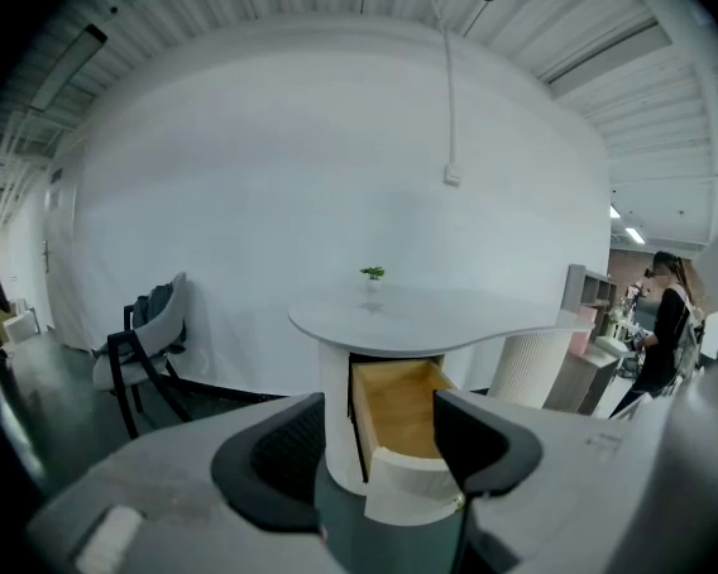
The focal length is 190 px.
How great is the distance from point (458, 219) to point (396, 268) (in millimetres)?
405

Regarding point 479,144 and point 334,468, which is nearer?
point 334,468

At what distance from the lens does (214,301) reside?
0.853 m

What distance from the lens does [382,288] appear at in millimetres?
791

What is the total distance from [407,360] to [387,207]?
0.658m

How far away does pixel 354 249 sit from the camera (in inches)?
33.37

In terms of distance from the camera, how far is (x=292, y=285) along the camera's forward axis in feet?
2.824

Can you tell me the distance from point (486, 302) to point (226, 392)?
1450 mm

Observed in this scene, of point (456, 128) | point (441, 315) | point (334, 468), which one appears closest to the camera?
point (441, 315)

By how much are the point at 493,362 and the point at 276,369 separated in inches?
52.44

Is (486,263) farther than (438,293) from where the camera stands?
Yes

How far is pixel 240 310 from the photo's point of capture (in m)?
0.867

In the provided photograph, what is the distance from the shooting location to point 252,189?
0.775 metres

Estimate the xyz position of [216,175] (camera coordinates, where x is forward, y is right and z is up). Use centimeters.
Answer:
(74.8, -69.8, 54.7)

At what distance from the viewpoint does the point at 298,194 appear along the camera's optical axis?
2.601 ft

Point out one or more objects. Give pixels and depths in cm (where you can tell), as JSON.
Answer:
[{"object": "white tabletop", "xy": [432, 315], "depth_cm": 47.1}, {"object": "small plant", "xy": [372, 274], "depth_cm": 73.5}, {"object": "drawer", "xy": [401, 411]}, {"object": "dark chair", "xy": [148, 348]}, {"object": "person", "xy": [666, 335]}]

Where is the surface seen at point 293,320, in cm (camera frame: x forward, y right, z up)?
(38.0, -13.5, -6.8)

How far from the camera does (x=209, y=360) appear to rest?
904mm
